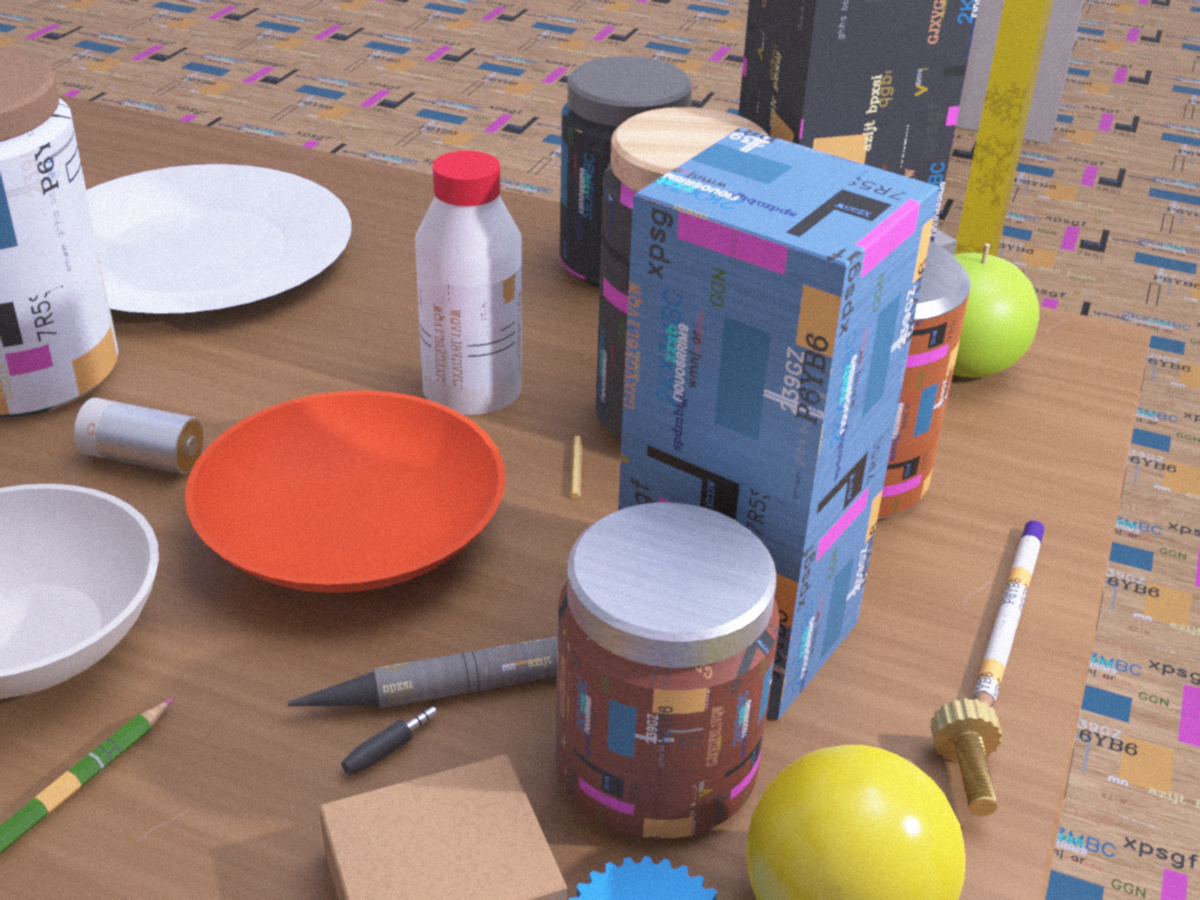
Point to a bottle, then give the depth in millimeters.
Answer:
(469, 288), 646 millimeters

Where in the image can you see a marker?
[442,676]

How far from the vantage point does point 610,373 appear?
0.651 metres

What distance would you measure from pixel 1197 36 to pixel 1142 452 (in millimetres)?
2050

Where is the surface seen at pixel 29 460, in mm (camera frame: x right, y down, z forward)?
(-258, 5, 648)

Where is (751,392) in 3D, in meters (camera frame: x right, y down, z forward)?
(0.049, -0.019, 0.463)

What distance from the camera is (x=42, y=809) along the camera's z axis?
483 millimetres

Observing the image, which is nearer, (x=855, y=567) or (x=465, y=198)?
(x=855, y=567)

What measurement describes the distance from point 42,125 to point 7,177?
2.9 centimetres

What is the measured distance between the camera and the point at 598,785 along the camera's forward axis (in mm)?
476

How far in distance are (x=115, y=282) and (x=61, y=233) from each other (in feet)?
0.421

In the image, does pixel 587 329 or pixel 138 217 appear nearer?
pixel 587 329

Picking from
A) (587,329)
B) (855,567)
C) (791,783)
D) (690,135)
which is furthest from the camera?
(587,329)

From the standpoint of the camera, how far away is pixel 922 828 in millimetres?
419

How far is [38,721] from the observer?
52.2cm

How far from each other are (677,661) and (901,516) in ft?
0.752

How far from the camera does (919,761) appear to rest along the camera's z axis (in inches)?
20.47

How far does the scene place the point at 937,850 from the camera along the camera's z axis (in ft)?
1.376

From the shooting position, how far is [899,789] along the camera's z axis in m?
0.424
